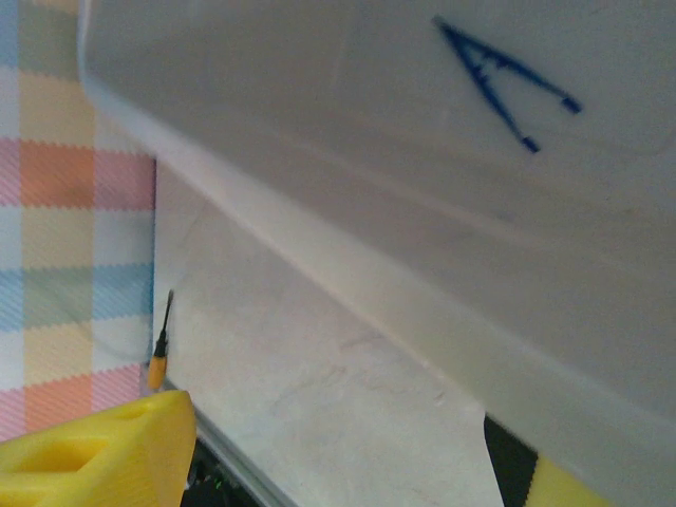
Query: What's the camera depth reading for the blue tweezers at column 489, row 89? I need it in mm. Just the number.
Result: 232
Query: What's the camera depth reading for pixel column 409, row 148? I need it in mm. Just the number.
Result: 263
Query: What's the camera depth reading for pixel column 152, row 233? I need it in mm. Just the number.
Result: 678
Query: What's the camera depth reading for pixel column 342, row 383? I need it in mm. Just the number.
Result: 335
